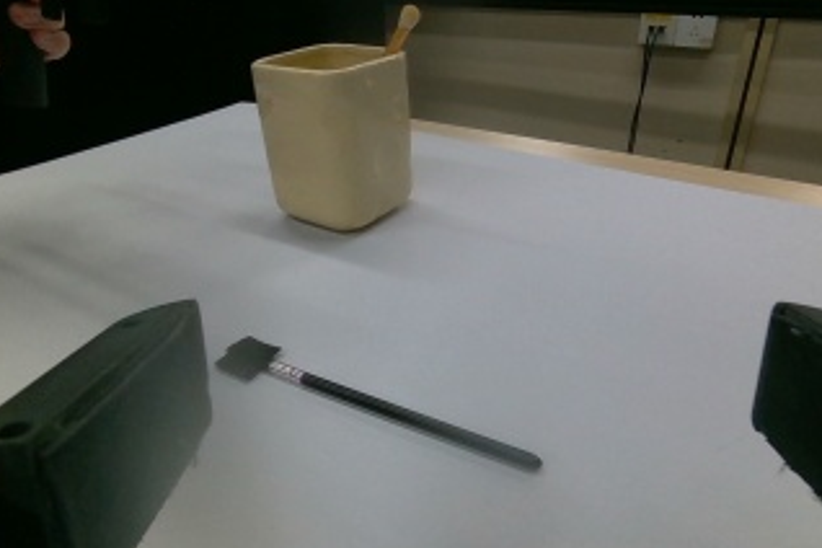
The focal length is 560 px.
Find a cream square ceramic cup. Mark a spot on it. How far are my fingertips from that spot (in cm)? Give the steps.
Where the fingertips would meet: at (472, 323), depth ~ 11.2 cm
Cream square ceramic cup: at (326, 86), depth ~ 33.3 cm
Forward = object depth - fingertip depth = 33.3 - 11.2 = 22.1 cm
Right of the fingertips ~ -6.9 cm
Down from the fingertips ~ -12.5 cm
Distance = sqrt(forward**2 + right**2 + down**2) = sqrt(22.1**2 + (-6.9)**2 + (-12.5)**2) = 26.3 cm
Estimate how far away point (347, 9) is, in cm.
129.9
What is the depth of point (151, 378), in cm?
7.0
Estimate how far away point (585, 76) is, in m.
1.477
